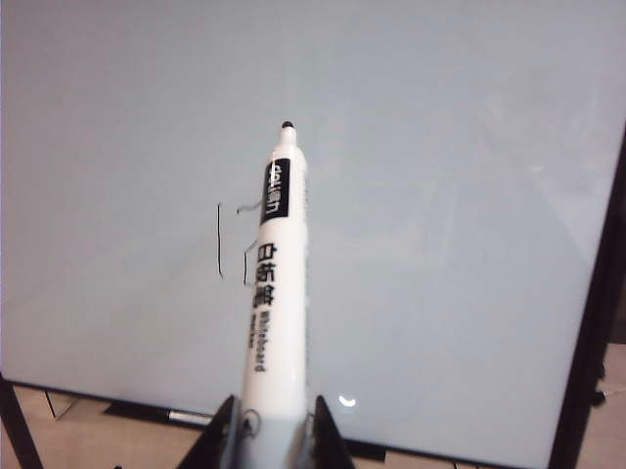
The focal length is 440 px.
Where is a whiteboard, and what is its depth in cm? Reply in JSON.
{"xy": [440, 195], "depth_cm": 62.9}
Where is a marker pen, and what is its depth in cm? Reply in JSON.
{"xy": [276, 292], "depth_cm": 12.0}
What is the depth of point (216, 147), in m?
0.688
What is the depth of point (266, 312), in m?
0.116
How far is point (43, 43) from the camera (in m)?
0.697
